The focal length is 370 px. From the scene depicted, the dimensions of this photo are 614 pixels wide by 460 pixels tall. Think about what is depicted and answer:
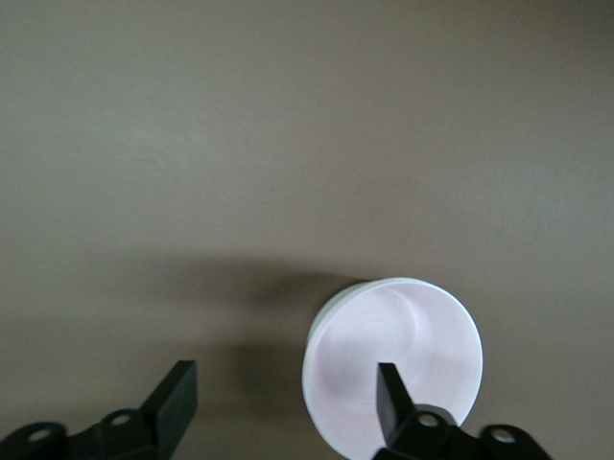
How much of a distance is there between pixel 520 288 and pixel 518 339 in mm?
43

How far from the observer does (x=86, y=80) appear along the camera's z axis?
22.2cm

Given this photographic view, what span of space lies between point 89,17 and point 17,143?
0.282 ft

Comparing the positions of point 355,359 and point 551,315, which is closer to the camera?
point 355,359

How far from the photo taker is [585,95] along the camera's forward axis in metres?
0.29

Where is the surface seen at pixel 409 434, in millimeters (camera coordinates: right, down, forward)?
(27, 56, 102)

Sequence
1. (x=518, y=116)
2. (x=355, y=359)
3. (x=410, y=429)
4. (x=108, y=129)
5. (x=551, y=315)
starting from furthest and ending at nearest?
(x=551, y=315) → (x=518, y=116) → (x=355, y=359) → (x=108, y=129) → (x=410, y=429)

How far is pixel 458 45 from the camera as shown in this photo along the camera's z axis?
26.7 cm

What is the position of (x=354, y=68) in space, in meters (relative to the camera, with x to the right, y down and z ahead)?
(0.030, -0.114, 0.254)

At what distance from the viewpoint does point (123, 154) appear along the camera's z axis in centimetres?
23.0

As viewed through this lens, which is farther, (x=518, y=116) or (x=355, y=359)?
(x=518, y=116)

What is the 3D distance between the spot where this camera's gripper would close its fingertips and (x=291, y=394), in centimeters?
11.5

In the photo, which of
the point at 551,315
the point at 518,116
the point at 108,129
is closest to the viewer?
the point at 108,129

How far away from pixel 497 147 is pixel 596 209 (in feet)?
0.36

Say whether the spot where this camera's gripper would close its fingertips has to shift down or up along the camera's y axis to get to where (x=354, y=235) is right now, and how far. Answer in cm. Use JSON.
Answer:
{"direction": "up", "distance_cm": 6.1}

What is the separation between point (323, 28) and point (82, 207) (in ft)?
0.64

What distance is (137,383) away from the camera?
0.24m

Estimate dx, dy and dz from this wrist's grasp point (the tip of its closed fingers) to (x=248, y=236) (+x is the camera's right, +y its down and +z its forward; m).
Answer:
(-0.031, -0.061, 0.085)

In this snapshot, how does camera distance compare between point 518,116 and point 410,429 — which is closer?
point 410,429

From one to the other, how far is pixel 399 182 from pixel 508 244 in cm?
10.6

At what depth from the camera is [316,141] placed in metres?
0.25

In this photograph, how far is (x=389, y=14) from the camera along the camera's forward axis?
0.838 ft

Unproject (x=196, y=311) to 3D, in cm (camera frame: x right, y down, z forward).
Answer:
(-7.6, 5.2, 24.7)

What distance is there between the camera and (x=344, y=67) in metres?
0.25

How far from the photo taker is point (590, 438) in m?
0.33

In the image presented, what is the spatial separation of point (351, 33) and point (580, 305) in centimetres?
28.9

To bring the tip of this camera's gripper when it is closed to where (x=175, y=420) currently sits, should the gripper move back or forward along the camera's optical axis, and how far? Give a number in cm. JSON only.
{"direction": "back", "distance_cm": 3.2}
